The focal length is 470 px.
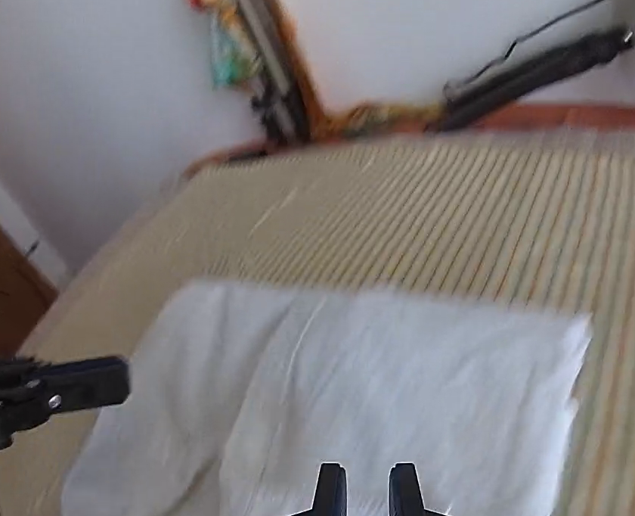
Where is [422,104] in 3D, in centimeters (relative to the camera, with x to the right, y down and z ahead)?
(11.5, -18.2, 51.2)

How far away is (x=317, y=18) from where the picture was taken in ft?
1.632

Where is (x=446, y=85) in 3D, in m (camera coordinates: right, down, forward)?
(0.135, -0.197, 0.481)

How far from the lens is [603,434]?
16.2 centimetres

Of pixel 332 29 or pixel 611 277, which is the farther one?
pixel 332 29

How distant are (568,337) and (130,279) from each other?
1.473 ft

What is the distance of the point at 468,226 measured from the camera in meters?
0.311

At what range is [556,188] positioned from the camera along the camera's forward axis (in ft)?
0.990

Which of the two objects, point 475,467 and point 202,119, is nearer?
point 475,467

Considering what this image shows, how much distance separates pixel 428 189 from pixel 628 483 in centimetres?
27.1

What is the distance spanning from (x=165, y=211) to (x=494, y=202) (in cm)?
43.9

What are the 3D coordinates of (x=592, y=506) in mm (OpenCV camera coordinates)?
(109, 95, 142)

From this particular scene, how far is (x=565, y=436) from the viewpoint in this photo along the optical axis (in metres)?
0.161

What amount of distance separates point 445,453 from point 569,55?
35.3 cm

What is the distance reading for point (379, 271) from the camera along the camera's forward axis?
12.31 inches

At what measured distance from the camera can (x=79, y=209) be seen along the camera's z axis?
1207mm

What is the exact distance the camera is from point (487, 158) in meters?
0.366

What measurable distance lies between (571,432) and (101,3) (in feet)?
2.653

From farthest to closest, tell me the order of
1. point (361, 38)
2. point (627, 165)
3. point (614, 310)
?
point (361, 38), point (627, 165), point (614, 310)

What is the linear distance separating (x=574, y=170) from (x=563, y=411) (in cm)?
21.4

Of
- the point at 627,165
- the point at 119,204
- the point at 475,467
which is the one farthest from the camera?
the point at 119,204

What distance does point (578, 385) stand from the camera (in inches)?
7.29

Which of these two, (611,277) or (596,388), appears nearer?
(596,388)
